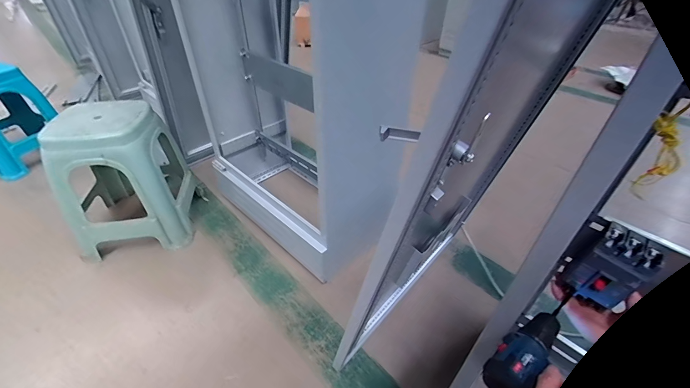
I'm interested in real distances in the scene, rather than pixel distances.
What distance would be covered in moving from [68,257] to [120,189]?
1.113ft

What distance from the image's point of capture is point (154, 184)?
3.581ft

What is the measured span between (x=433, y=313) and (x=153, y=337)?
864 millimetres

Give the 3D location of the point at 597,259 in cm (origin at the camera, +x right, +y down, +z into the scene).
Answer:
(38.6, 10.1, 49.2)

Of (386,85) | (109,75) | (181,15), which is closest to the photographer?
(386,85)

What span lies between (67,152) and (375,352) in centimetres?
108.4

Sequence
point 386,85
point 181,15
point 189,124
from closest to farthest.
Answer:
point 386,85 < point 181,15 < point 189,124

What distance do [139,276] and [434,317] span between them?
3.308 feet

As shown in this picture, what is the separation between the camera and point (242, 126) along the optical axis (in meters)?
1.398

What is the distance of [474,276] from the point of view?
3.814ft

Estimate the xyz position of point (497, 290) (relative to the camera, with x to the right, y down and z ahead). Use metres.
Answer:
(0.528, 0.335, 1.114)

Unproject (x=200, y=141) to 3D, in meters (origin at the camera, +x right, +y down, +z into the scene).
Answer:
(-0.671, -0.241, 1.488)

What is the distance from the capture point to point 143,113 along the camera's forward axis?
1068 mm

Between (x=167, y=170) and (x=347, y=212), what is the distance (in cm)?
97.8

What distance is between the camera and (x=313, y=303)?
105.2 cm

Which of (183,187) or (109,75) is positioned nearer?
(183,187)

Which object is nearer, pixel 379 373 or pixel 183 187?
pixel 379 373

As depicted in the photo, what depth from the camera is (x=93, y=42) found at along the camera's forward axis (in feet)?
6.059

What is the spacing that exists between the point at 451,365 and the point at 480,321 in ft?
0.575

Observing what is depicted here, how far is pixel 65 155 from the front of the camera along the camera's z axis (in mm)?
951

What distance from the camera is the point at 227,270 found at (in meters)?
1.150

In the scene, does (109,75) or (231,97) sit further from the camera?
(109,75)

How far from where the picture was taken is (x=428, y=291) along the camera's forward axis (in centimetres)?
111.1
